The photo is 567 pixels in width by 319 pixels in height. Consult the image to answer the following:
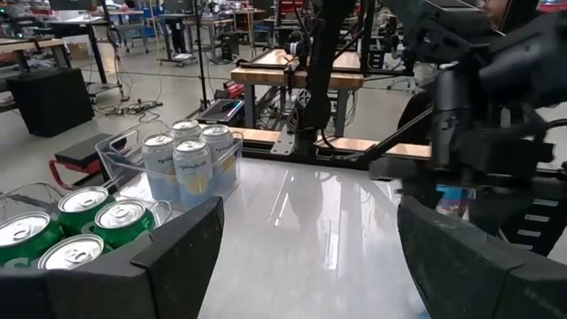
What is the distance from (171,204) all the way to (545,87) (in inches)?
21.96

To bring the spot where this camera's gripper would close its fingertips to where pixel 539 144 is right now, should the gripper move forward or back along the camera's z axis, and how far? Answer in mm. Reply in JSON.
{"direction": "forward", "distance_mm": 126}

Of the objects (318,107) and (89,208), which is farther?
(318,107)

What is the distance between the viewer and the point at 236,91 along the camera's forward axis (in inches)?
119.92

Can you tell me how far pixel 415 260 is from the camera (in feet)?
0.297

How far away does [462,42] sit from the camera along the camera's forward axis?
0.905ft

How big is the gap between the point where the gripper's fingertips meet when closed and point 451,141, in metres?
0.238

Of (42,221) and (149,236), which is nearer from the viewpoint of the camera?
(149,236)

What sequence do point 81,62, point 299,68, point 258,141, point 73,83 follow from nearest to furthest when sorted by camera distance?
point 258,141
point 299,68
point 73,83
point 81,62

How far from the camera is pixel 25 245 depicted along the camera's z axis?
30.1 cm

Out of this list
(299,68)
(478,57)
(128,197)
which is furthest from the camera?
(299,68)

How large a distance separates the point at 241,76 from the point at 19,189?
1898 millimetres

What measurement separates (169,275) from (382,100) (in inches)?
169.27

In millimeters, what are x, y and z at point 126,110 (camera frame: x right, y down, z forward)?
(-2012, -654, 3606)

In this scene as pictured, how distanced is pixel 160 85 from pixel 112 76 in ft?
2.836

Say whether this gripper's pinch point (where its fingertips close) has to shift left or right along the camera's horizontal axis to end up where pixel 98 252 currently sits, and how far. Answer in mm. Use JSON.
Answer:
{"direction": "left", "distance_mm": 195}

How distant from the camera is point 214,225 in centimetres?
9.5

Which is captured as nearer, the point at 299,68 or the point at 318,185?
the point at 318,185

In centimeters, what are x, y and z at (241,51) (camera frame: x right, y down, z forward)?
(-79.6, -199.3, 518.1)

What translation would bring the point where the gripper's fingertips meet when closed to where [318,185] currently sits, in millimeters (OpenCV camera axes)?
(63, 33, 523)

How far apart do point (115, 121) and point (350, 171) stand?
11.265 ft

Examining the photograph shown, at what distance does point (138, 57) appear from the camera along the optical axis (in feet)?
18.022

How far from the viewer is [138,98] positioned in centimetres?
399.9

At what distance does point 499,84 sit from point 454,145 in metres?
0.065

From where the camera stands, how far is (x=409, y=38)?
1.066ft

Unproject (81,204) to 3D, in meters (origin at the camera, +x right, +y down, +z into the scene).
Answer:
(-0.254, 0.052, 0.353)

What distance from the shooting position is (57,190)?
210.6 cm
